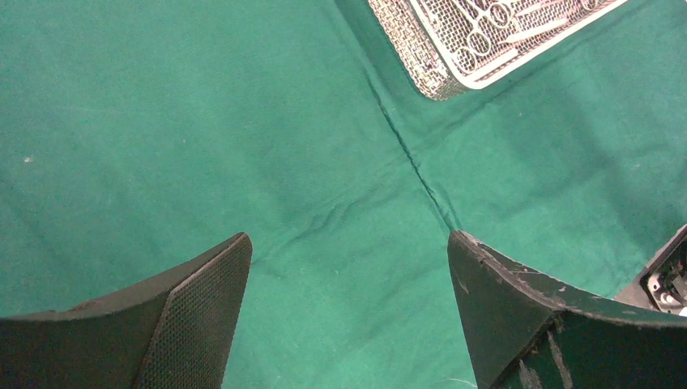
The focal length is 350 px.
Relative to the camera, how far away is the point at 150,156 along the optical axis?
0.285m

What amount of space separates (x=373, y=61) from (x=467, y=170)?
153mm

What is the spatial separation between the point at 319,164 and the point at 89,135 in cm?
18.7

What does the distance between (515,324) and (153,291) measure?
3.54 inches

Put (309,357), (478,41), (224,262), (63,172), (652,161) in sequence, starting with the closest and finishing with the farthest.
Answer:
(224,262) → (63,172) → (309,357) → (478,41) → (652,161)

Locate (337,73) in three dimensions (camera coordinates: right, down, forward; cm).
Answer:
(-1.2, -11.9, 34.3)

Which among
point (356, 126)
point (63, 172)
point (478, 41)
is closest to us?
point (63, 172)

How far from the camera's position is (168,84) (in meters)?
0.294

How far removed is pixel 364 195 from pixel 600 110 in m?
0.350

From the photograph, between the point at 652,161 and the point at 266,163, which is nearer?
the point at 266,163

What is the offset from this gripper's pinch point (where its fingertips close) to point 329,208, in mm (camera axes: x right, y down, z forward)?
(-19, -6, 181)

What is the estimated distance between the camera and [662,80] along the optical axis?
19.47 inches

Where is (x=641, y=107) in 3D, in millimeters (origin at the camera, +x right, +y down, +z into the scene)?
(402, -120, 476)

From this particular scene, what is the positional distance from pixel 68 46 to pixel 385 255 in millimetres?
320

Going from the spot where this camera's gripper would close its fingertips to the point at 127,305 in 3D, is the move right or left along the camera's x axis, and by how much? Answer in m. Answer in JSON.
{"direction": "left", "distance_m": 0.046}

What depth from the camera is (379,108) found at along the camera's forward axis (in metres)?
0.354

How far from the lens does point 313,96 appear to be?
1.094 ft

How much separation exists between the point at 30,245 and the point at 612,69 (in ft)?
2.158

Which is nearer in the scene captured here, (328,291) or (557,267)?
(328,291)

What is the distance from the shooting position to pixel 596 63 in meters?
0.456

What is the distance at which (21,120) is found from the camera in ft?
0.853

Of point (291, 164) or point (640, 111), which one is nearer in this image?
point (291, 164)

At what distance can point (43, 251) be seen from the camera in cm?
25.8

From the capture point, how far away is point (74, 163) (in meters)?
0.268

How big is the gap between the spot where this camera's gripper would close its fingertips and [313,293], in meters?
0.187

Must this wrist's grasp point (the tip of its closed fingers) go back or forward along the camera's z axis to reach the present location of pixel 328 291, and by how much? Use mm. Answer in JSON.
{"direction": "forward", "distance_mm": 175}

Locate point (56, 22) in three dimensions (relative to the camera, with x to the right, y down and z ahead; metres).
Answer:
(-0.230, -0.135, 0.272)
